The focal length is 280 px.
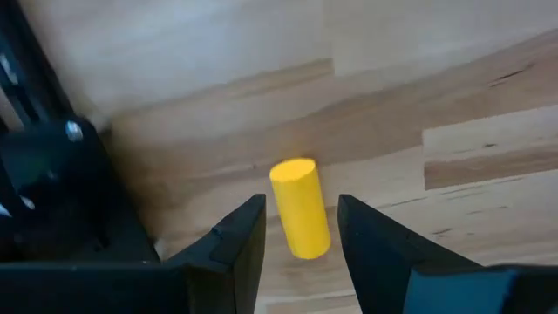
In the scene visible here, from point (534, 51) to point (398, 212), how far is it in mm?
127

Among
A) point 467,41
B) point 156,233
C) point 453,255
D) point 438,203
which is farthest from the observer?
point 156,233

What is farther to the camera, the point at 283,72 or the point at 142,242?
the point at 142,242

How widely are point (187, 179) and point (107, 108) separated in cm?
7.3

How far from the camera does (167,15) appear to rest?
16.7 centimetres

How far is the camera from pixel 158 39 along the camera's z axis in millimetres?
174

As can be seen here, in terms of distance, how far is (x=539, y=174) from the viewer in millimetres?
188

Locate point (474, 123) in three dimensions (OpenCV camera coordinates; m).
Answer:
(0.124, -0.023, 0.179)

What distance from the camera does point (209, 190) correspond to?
8.51 inches

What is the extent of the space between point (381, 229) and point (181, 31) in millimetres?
162

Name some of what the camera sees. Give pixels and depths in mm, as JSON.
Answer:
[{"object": "yellow cylinder block", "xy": [300, 208], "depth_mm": 178}]

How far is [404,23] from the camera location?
160 millimetres

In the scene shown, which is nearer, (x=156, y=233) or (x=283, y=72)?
(x=283, y=72)

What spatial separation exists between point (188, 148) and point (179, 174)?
0.023 metres

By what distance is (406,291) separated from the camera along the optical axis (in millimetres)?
63

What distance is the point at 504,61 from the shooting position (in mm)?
163

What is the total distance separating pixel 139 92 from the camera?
18.9 centimetres

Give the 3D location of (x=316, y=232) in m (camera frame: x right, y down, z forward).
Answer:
(0.023, 0.048, 0.187)
